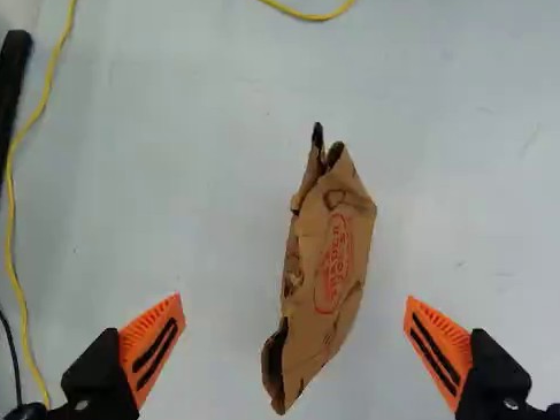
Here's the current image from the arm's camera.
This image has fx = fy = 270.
Operator: Where along the depth axis is the crumpled bag located at (331, 269), counting from the camera?
A: 134 mm B: 252 mm C: 891 mm D: 474 mm
Robot: D
Operator: Where along the depth axis is the surface at (481, 252), counting from the camera?
A: 1126 mm B: 588 mm
Robot: B
Operator: Where along the depth axis is the surface at (110, 124), counting from the camera?
A: 533 mm B: 822 mm C: 224 mm D: 345 mm
Robot: B
Operator: Where along the depth axis is the surface at (59, 142), counting from the camera?
A: 851 mm B: 1321 mm
Robot: A
